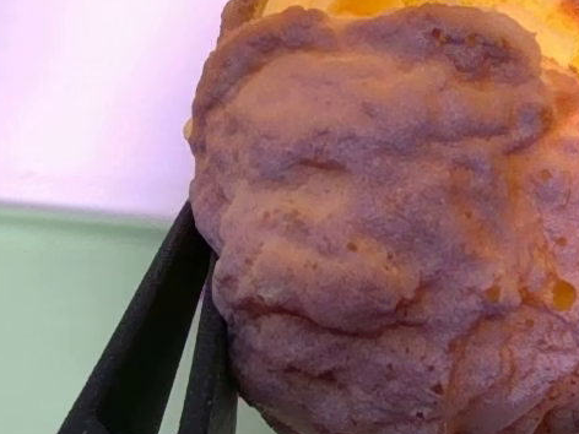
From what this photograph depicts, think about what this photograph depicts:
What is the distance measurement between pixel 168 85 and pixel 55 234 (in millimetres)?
82

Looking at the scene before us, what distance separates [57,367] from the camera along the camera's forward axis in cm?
33.3

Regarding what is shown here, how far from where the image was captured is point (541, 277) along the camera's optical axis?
0.085m

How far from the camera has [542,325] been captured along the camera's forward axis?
87mm

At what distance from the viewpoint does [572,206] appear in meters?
0.086

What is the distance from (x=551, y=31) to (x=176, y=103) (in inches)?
10.75

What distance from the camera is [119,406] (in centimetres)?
9.3

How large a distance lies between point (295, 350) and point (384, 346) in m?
0.010

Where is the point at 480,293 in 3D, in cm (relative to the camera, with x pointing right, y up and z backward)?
(2.0, -0.8, -8.3)

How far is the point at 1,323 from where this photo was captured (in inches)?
13.59

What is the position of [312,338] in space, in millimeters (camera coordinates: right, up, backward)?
(3, -14, -90)

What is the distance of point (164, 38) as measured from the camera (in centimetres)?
36.9

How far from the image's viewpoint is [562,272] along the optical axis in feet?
0.283

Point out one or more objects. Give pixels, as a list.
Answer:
- puff (431, 186)

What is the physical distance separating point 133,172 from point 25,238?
55mm
